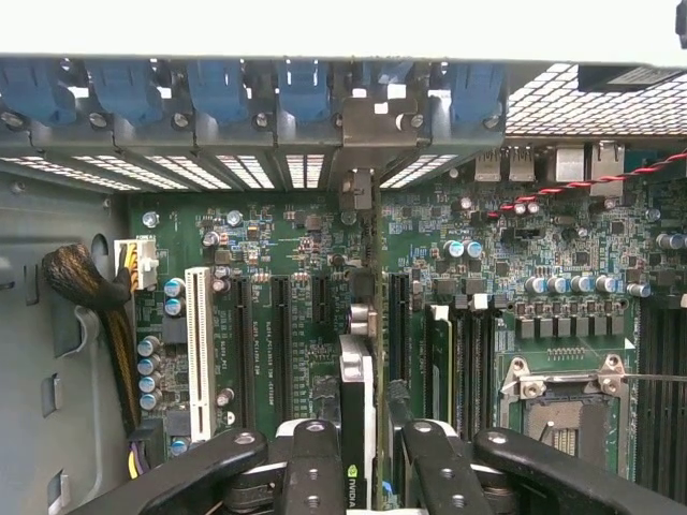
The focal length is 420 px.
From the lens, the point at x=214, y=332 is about 8.7 inches away.
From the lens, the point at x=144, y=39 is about 2.7 inches away.
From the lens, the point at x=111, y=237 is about 8.2 inches away.
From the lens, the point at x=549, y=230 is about 9.1 inches away.
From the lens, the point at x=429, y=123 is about 4.5 inches away.
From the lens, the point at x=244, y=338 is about 8.6 inches away.
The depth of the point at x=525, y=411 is 9.2 inches.
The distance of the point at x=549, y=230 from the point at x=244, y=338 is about 6.9 inches.
